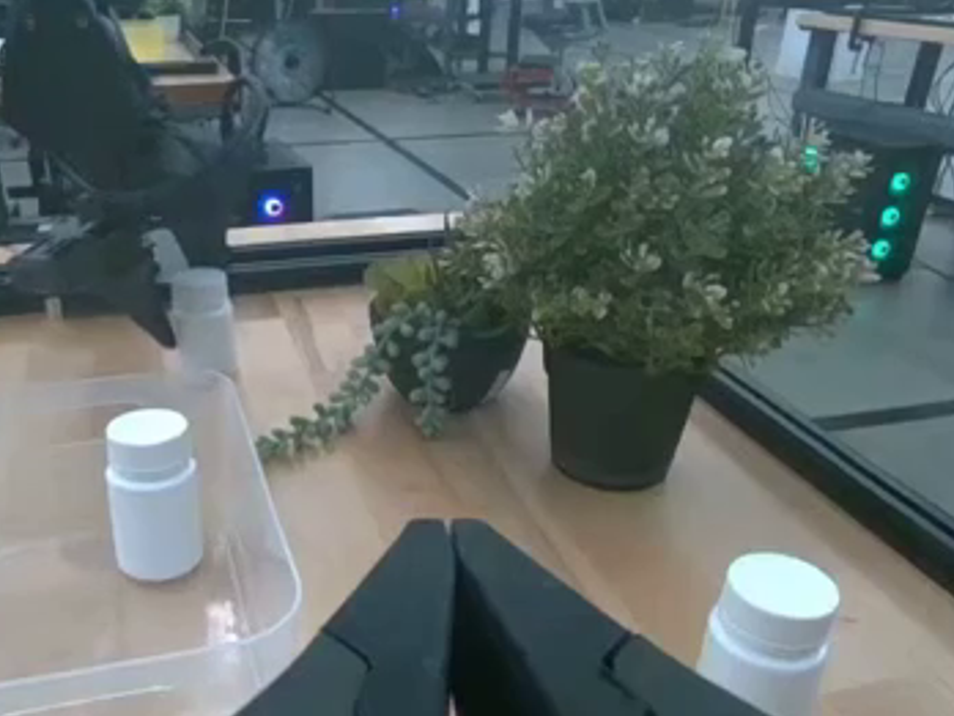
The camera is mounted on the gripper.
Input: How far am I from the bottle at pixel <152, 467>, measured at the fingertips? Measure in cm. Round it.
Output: 28 cm.
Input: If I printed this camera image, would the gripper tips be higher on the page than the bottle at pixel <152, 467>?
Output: No.
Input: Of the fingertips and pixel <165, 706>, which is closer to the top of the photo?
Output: The fingertips.
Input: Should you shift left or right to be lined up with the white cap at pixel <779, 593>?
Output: Right.
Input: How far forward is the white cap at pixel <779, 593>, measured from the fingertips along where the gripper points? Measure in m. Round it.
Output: 0.16 m.
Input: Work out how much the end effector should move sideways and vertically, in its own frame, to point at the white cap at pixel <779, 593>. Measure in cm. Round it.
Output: Right 13 cm; down 10 cm.
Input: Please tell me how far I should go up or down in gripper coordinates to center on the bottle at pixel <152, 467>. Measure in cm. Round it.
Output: Down 9 cm.
